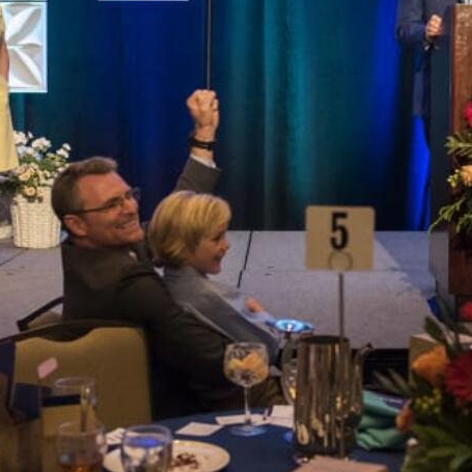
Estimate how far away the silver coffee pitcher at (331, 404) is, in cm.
203.9
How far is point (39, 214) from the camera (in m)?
6.770
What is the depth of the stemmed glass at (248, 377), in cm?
230.3
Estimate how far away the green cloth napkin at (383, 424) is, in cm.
217.2
